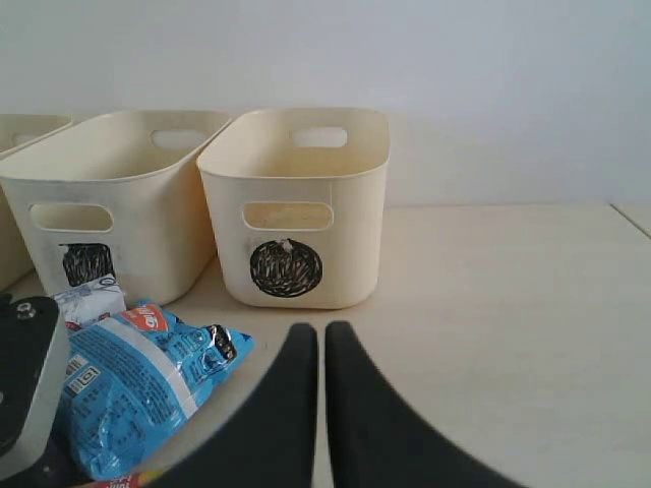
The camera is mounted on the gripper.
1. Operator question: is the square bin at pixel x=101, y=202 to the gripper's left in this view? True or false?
true
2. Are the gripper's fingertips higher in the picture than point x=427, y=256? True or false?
False.
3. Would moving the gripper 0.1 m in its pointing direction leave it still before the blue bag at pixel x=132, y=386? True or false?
true
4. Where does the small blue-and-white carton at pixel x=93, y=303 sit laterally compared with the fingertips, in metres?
Roughly 0.186 m left.
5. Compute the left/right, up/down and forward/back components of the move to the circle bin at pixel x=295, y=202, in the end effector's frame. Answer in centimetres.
You'd move 2.0 cm left, 6.1 cm down and 30.4 cm forward.
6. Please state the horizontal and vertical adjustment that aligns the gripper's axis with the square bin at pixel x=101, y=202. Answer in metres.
Aligning the claw with the square bin at pixel x=101, y=202 in the gripper frame takes 0.186 m left and 0.063 m down.
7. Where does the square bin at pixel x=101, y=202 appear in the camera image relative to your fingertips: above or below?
The square bin at pixel x=101, y=202 appears above the fingertips in the camera image.
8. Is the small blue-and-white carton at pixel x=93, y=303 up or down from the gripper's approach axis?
Move the gripper down.
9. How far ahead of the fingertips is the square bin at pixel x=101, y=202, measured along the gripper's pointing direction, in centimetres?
Close to 31.0 cm.
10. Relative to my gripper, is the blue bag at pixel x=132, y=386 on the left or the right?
Left, no doubt.
